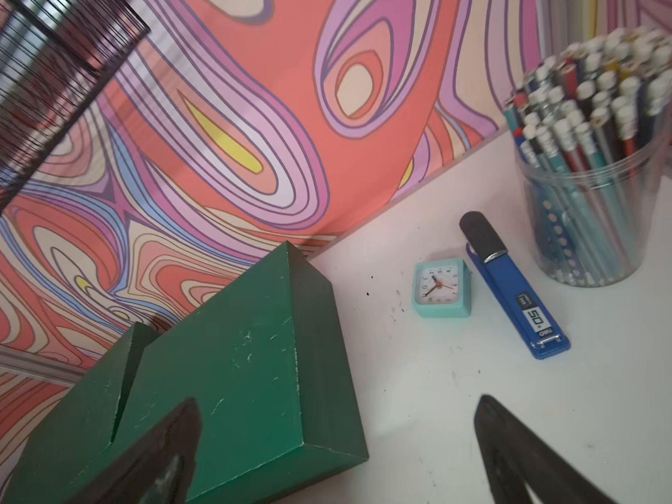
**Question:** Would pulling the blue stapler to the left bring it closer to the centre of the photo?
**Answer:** Yes

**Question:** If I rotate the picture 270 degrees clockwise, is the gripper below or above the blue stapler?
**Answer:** Below

